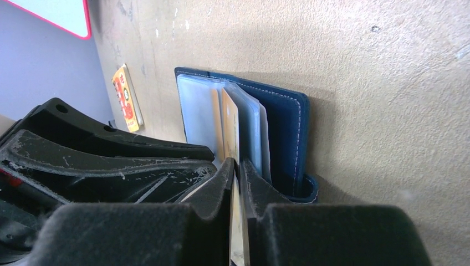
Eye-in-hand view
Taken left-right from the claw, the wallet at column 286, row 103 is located 2.4 cm right.
